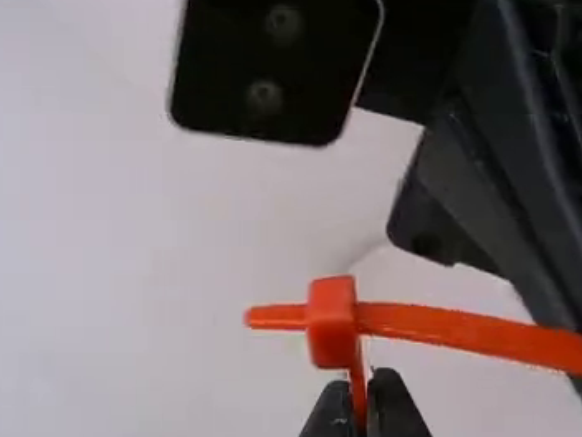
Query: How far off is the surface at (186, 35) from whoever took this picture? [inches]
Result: I'd say 5.4 in.
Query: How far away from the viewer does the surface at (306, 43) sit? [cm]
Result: Depth: 14.2 cm.
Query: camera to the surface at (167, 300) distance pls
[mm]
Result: Close to 686 mm.
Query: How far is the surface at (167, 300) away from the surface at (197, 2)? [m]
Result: Looks like 0.577 m.
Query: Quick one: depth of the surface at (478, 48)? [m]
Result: Around 0.125 m.
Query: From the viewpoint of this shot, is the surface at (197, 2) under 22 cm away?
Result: Yes
